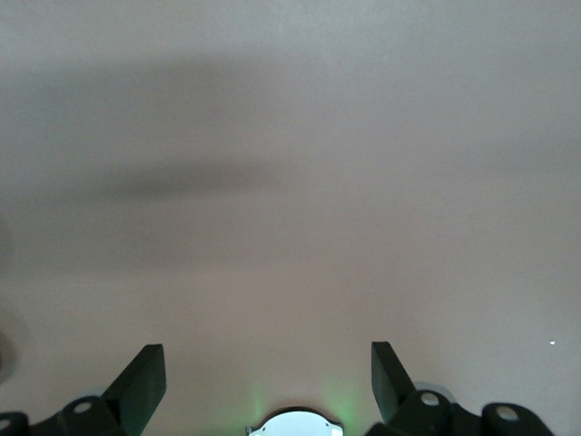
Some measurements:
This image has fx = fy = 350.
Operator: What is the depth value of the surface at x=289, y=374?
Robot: 24.9 in.
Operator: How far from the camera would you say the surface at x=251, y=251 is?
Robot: 20.1 in.
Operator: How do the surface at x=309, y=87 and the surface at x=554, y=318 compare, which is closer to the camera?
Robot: The surface at x=309, y=87.
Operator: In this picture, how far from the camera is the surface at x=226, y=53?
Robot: 15.5 in.
